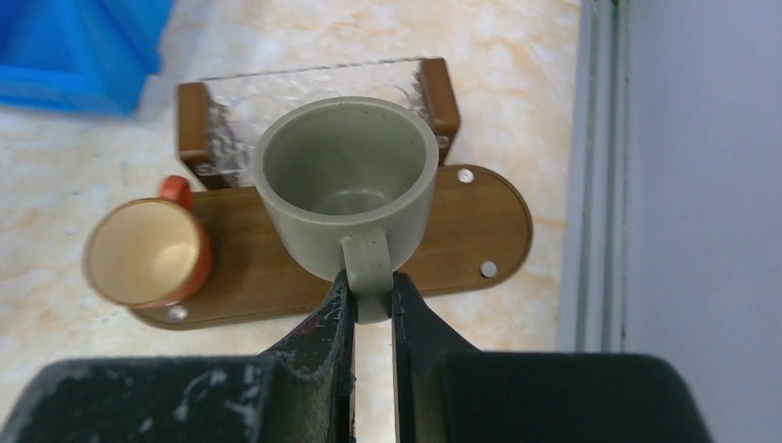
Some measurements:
Q1. Looking at the grey mug, how wide is it (mm)? Number only.
A1. 66

Q2. Can you tell how far the grey mug is from the camera (mm)? Number only.
A2. 173

Q3. depth of the orange cup
Use mm. Number only.
A3. 230

Q4. How far away from the viewer does the wooden stand seen at 259,288 sit (mm)? Number only.
A4. 281

